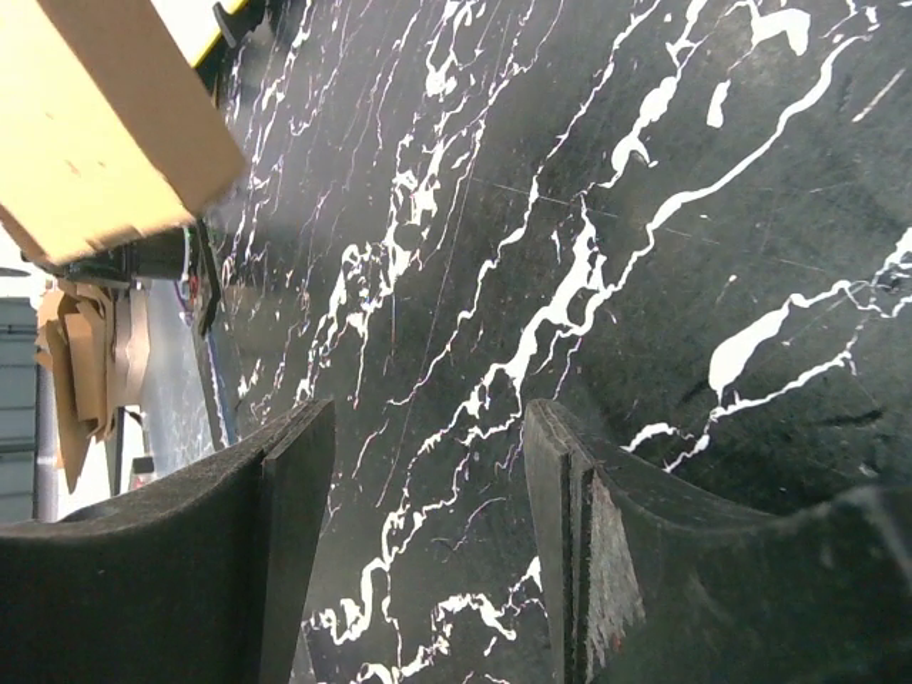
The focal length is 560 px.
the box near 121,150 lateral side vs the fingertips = left
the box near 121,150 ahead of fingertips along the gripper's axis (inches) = 4.6
